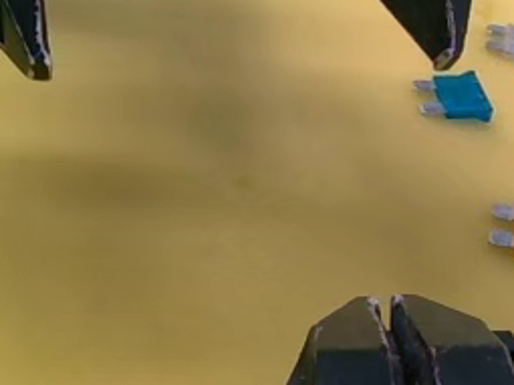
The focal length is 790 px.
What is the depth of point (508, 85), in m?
0.213
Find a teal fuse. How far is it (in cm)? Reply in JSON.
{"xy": [460, 93], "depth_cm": 19.9}
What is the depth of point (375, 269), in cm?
16.0
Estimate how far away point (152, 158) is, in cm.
16.8
